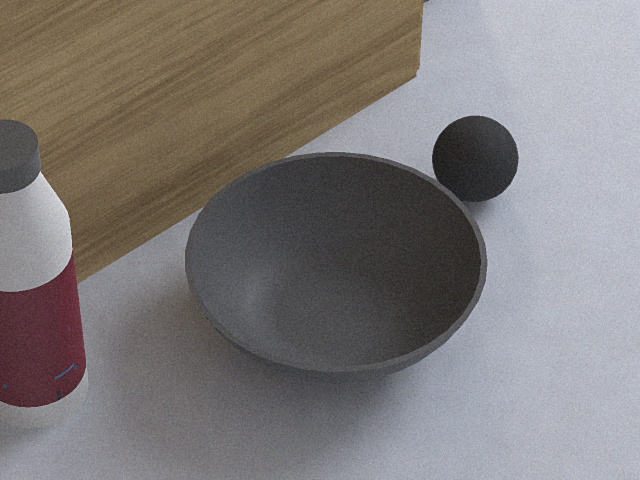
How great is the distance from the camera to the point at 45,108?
0.866 meters

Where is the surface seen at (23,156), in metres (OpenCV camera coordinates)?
(-0.118, -0.033, 0.794)

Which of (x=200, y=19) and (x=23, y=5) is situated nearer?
(x=23, y=5)

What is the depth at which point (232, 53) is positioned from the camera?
3.072ft

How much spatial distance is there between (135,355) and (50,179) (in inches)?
3.64

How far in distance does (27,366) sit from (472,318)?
0.215m

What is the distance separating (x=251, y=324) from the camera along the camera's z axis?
92.6 centimetres

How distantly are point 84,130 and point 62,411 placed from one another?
0.415 feet

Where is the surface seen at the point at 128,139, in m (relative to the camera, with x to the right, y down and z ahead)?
(-0.088, -0.046, 0.918)

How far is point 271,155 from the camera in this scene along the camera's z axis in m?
1.006

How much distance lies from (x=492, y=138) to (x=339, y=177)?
0.077m

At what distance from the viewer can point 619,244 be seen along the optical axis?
97.4 centimetres

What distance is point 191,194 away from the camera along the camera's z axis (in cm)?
97.7

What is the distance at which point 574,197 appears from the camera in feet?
3.270

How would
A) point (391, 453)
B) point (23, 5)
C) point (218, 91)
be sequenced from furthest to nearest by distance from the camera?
point (218, 91) > point (391, 453) > point (23, 5)

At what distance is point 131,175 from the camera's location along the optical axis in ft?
3.066

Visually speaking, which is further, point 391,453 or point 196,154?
point 196,154
